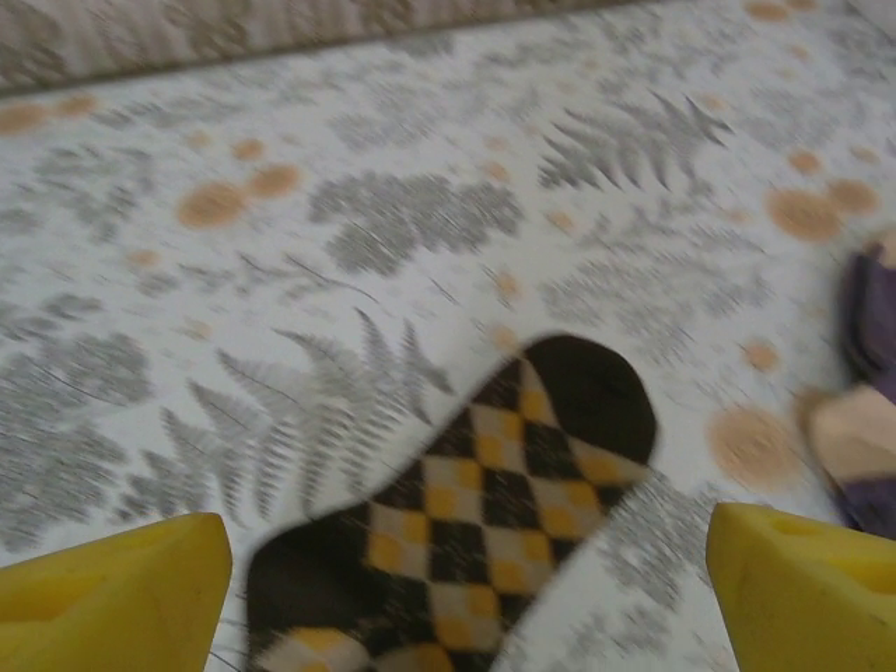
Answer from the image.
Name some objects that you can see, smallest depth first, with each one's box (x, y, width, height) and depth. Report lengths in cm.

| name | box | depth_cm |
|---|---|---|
| black yellow argyle sock | [246, 336, 411, 336] | 20.7 |
| purple beige cloth | [841, 244, 55, 137] | 26.6 |

